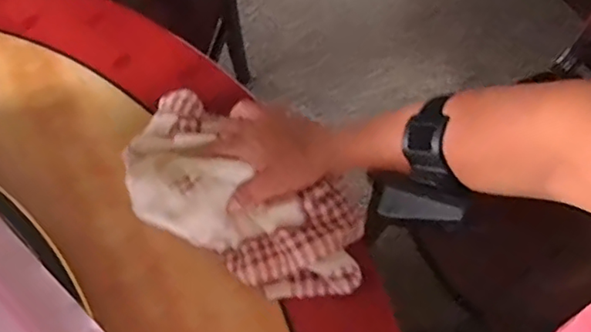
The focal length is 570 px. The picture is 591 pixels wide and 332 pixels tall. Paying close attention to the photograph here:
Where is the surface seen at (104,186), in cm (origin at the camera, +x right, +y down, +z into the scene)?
(-19.0, 2.0, 56.6)

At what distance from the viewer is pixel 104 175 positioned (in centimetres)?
57.1

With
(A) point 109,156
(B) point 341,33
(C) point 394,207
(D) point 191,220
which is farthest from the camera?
(B) point 341,33

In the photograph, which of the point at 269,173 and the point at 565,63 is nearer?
the point at 269,173

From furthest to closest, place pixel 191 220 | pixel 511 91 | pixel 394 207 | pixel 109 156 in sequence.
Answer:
pixel 109 156, pixel 191 220, pixel 394 207, pixel 511 91

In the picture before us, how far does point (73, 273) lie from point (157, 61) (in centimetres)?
23.9

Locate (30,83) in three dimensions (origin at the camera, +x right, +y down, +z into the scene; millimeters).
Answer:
(-282, -87, 606)

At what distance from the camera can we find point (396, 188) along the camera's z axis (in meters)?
0.439

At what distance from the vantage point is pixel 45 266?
48.4 centimetres

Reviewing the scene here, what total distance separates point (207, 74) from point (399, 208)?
0.937 ft

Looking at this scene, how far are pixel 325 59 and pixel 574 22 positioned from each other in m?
0.695

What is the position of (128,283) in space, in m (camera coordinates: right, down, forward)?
(-0.153, 0.107, 0.520)

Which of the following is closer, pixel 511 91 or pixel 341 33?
pixel 511 91

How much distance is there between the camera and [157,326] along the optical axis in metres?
0.500

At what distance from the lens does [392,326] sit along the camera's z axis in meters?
0.495

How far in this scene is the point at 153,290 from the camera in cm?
51.7

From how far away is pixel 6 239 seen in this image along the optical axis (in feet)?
1.622

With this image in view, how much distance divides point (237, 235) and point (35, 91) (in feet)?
0.904

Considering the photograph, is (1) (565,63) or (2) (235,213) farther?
(1) (565,63)

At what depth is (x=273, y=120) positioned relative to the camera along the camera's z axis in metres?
0.509

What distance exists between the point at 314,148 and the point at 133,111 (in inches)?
8.70

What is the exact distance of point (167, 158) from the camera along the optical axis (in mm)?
540

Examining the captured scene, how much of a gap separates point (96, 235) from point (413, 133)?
1.030 feet
